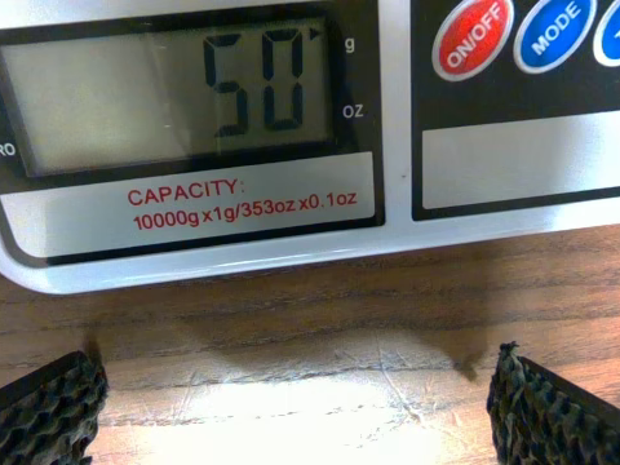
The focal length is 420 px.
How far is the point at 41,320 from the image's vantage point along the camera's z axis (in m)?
0.093

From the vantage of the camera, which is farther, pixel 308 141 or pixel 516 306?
pixel 516 306

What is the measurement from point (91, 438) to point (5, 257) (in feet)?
0.171

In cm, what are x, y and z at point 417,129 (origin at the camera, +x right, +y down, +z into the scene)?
(1.9, -1.8, 7.6)

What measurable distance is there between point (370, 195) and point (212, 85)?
0.034 metres

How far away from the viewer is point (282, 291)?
0.322ft

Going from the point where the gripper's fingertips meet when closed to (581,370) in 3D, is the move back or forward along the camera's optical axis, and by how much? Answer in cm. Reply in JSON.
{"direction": "forward", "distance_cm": 1.7}

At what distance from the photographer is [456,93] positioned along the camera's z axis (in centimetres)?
7.4

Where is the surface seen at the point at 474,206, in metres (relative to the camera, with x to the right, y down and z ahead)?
(0.032, -0.005, 0.082)

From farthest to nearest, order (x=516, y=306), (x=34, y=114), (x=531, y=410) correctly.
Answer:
(x=516, y=306) → (x=531, y=410) → (x=34, y=114)

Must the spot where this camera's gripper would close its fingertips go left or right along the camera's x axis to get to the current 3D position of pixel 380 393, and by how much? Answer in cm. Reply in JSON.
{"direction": "right", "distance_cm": 2.1}

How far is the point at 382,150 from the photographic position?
0.076 m

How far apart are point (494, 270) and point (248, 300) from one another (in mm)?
60

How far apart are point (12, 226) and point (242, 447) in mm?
74

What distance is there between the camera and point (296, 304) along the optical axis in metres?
0.099

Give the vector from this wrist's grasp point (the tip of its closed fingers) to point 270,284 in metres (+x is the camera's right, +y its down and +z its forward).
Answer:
(-0.006, -0.022, 0.002)

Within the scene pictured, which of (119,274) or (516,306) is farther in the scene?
(516,306)

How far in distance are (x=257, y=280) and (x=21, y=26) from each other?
0.063 m

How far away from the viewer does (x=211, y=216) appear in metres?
0.075

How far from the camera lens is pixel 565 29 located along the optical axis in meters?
0.073

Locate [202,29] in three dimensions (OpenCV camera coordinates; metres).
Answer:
(-0.017, -0.032, 0.066)

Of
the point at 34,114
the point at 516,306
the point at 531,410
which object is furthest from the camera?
the point at 516,306

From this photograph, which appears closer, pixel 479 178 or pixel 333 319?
pixel 479 178

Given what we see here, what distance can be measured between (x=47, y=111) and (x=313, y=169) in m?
0.045

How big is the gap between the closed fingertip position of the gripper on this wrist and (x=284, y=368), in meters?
0.008

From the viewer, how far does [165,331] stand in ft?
0.317

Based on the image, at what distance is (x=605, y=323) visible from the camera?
110 millimetres
